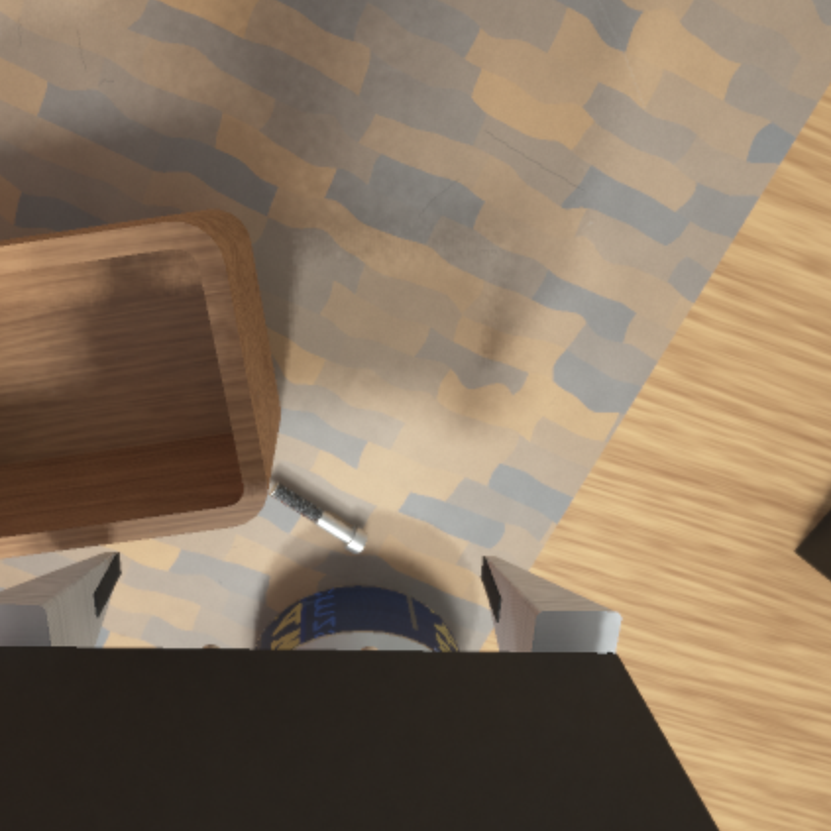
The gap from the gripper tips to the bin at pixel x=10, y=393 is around 118 mm.
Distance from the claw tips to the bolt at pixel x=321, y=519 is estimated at 45 mm.
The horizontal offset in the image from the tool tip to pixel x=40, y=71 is 80 mm to the left.
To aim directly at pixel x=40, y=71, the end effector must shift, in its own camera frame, up.
